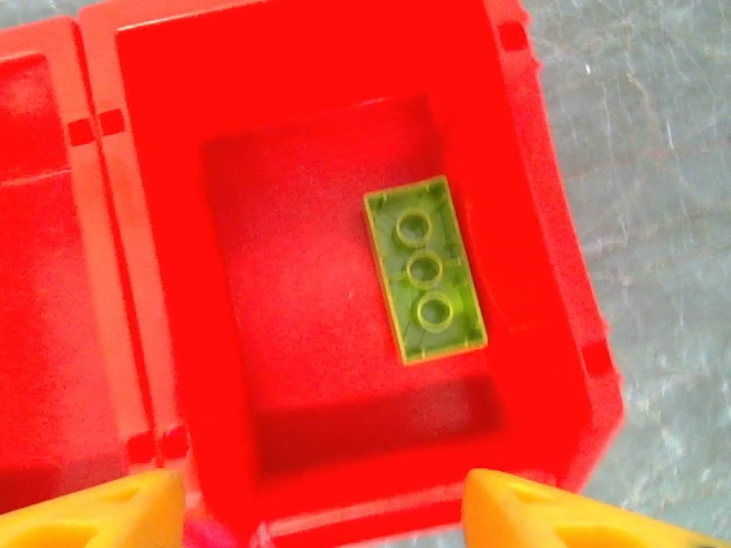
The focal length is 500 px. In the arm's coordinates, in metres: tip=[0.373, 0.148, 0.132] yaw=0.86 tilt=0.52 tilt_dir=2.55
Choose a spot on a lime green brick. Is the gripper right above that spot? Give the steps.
Lime green brick: pixel (429, 288)
Going straight down, the gripper lands at: (344, 407)
Gap right in the picture ≈ 0.033 m
Gap up in the picture ≈ 0.046 m
Picture right, in the arm's axes = (cos(yaw), sin(yaw)) = (cos(0.86), sin(0.86)) = (0.652, 0.758)
Picture up, in the arm's axes = (-sin(yaw), cos(yaw)) = (-0.758, 0.652)
Move = gap right × picture right + gap up × picture up = 0.033 × (0.652, 0.758) + 0.046 × (-0.758, 0.652) = (-0.013, 0.055) m
New position = tip + move = (0.373, 0.148) + (-0.013, 0.055) = (0.360, 0.203) m
Length of the move = √((-0.013)² + 0.055²) = 0.057 m
Lined up (within 0.02 m)? 0.057 ≥ 0.02, so no
